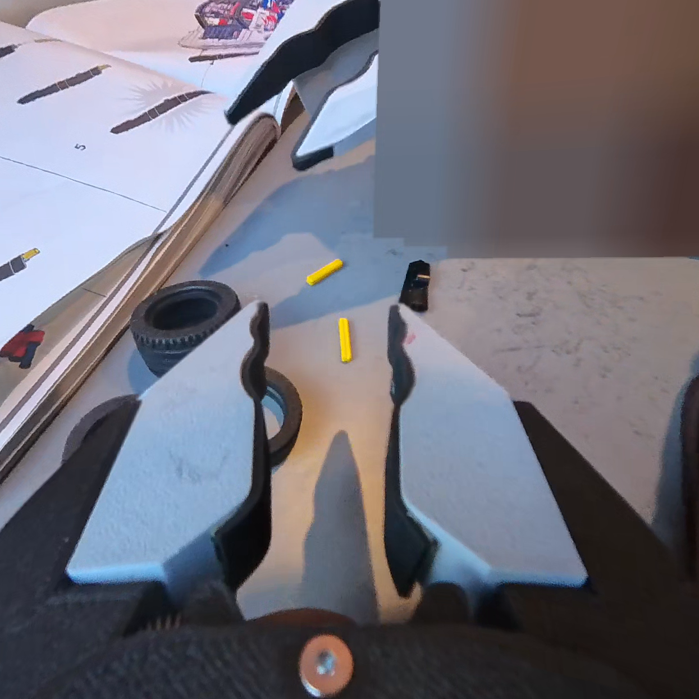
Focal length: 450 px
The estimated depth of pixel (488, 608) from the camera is 2.6in.
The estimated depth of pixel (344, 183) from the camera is 11.3in.
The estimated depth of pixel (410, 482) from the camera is 3.0in.
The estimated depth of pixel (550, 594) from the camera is 2.4in.
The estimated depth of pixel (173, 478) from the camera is 3.0in.
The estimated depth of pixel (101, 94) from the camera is 9.6in.
